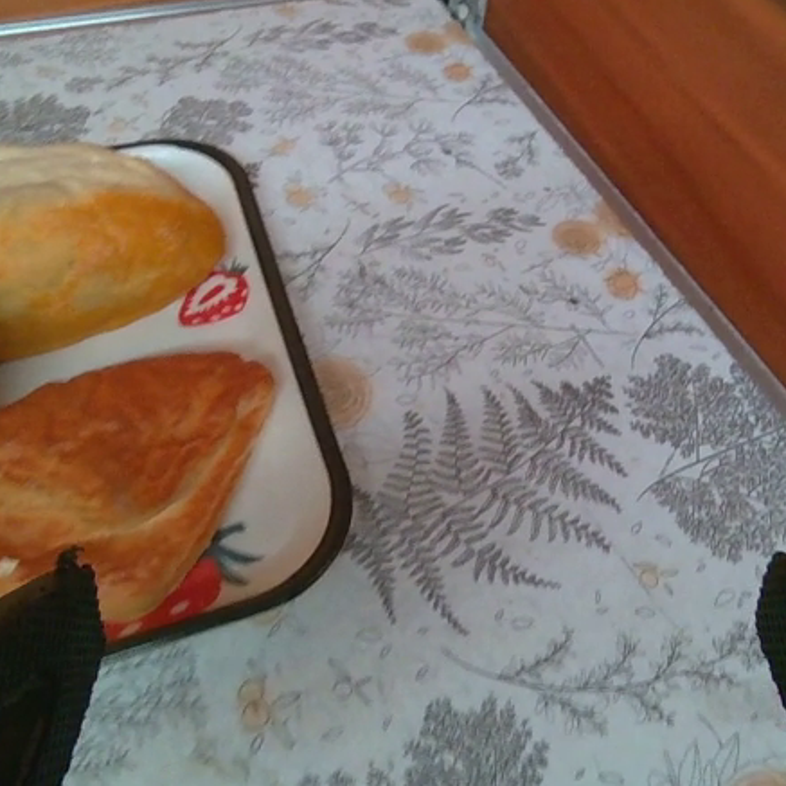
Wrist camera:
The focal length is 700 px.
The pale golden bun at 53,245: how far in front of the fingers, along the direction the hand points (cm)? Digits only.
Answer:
20.2
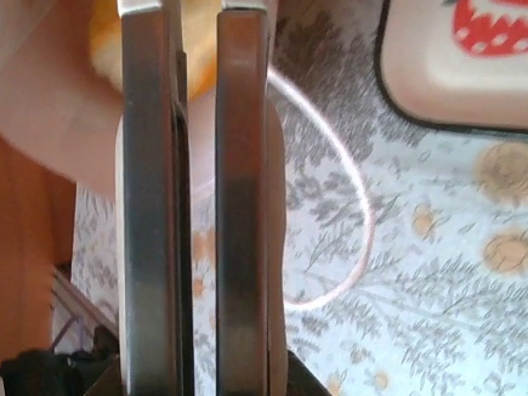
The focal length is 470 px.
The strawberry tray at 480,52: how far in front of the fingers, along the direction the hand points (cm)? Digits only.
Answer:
16.9
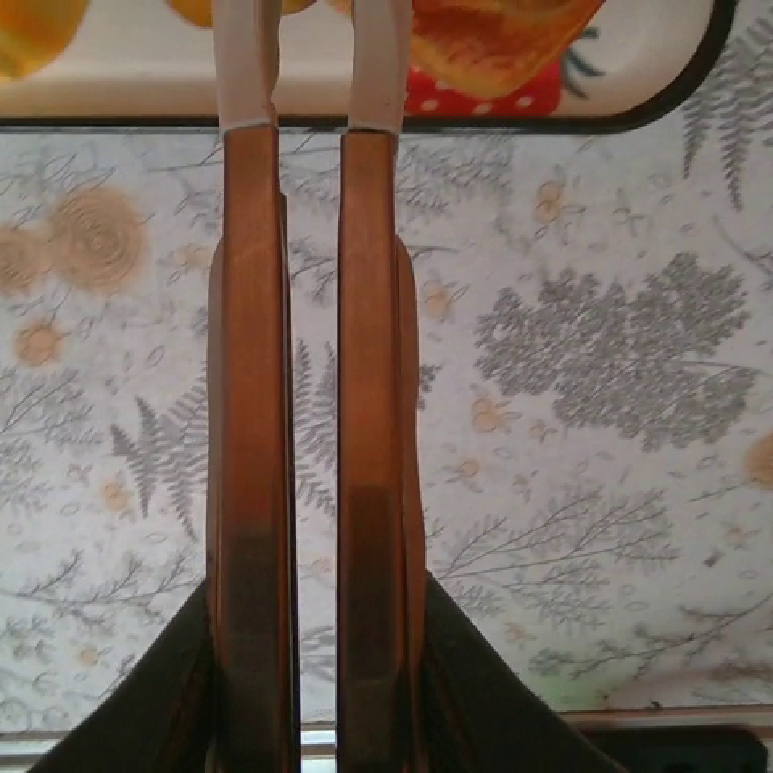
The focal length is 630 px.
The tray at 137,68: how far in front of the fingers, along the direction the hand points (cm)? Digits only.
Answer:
21.4
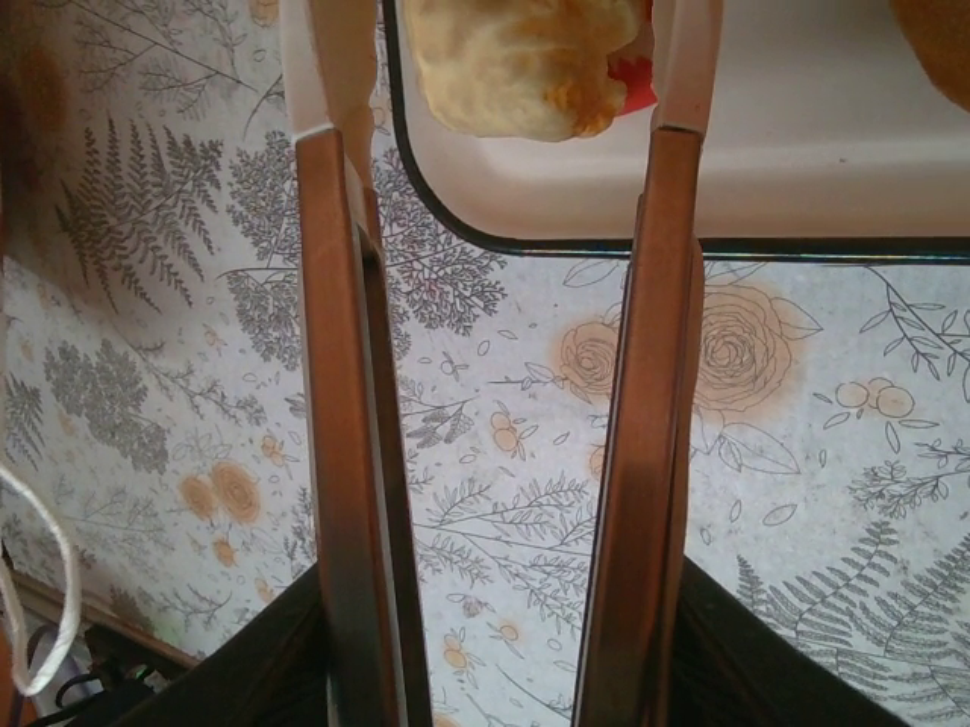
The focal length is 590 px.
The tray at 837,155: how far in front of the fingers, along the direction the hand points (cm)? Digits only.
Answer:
8.8
